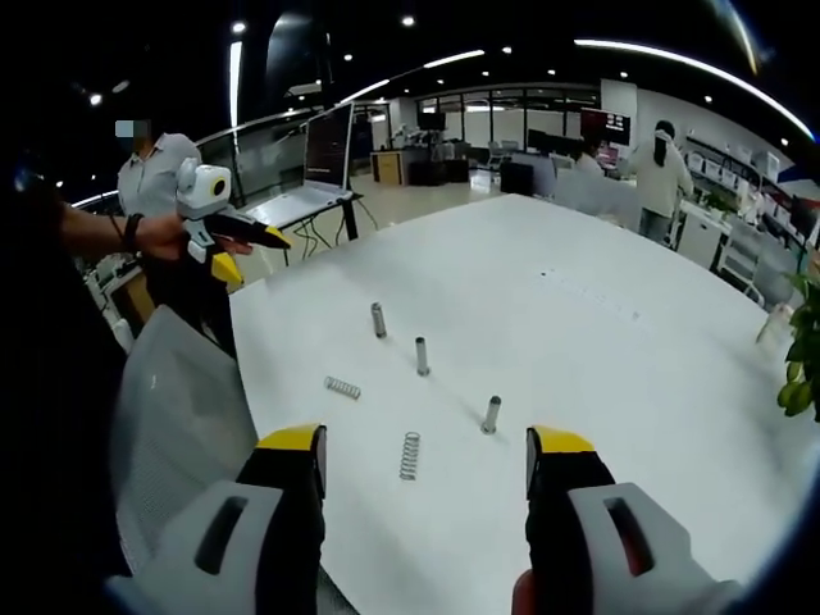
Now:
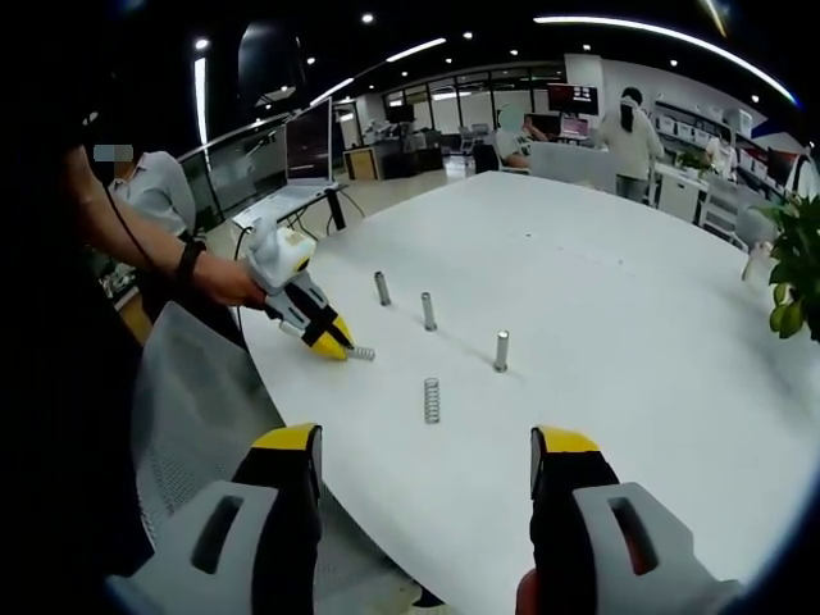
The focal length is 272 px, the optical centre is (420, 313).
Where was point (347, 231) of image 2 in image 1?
[357, 243]
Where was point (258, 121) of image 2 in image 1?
[290, 110]
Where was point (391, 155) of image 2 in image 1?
[418, 162]
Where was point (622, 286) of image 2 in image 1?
[633, 345]
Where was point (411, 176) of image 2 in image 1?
[435, 185]
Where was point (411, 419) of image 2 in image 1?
[386, 472]
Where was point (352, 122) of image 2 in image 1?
[384, 123]
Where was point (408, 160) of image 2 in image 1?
[434, 169]
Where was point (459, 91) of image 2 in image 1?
[493, 105]
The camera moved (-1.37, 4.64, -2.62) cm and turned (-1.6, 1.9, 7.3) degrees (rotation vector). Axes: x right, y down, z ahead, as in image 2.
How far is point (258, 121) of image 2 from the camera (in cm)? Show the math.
Match in image 1: (290, 110)
Lens distortion: too large to triangulate
Estimated depth ~ 400.9 cm
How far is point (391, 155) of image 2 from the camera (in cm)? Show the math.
Match in image 1: (418, 162)
Lens distortion: too large to triangulate
Estimated depth ~ 447.4 cm
